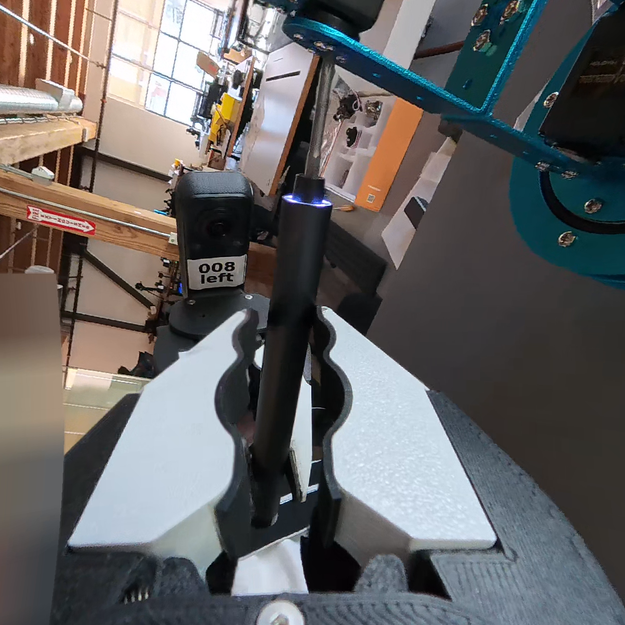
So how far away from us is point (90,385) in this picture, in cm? Approximately 343 centimeters.
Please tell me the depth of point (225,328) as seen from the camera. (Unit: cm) Approximately 12 centimeters.
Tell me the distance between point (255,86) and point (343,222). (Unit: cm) Straight line: 269 centimeters.
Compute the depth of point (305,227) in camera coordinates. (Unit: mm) 128 millimeters from the camera.
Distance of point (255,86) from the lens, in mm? About 3520 millimeters from the camera.
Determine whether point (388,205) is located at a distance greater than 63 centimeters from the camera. yes
